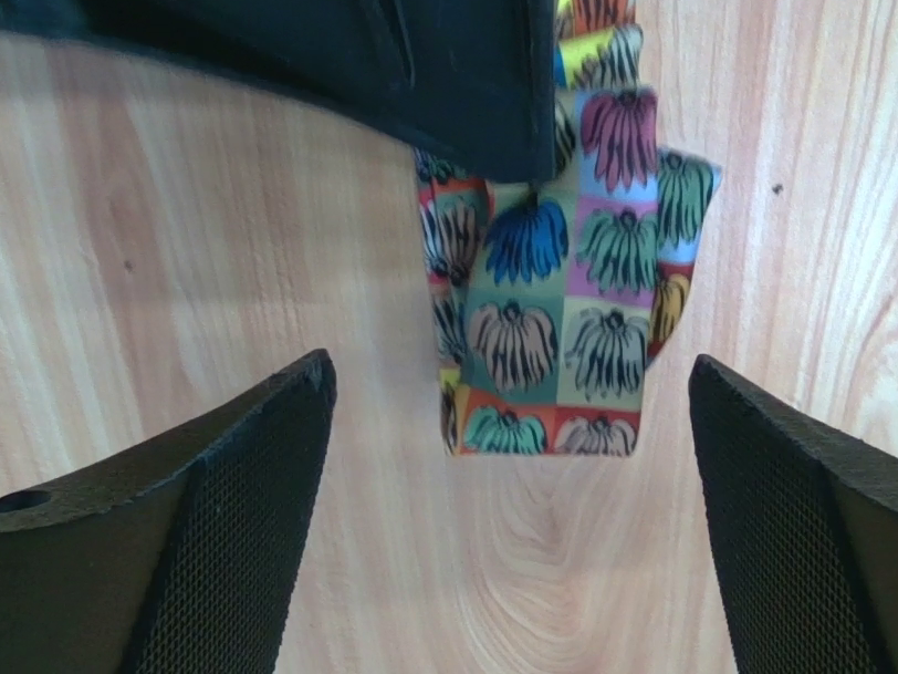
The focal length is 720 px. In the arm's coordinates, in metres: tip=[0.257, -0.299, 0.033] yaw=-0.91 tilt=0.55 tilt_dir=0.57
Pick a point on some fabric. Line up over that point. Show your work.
Fabric: pixel (561, 257)
Spot straight below the gripper: (510, 374)
Offset right in the image ≈ 0.009 m
Offset up in the image ≈ 0.026 m
Image right, in the arm's axes = (cos(yaw), sin(yaw)) = (cos(-0.91), sin(-0.91)) = (0.614, -0.790)
Image up, in the arm's axes = (-sin(yaw), cos(yaw)) = (0.790, 0.614)
Move = offset right * image right + offset up * image up = 0.009 * (0.614, -0.790) + 0.026 * (0.790, 0.614) = (0.026, 0.009) m
Target = tip + move = (0.257, -0.299) + (0.026, 0.009) = (0.283, -0.290) m
Distance to move = sqrt(0.026^2 + 0.009^2) = 0.028 m
Lined up before the move (within 0.02 m)? 0.028 >= 0.02, so no
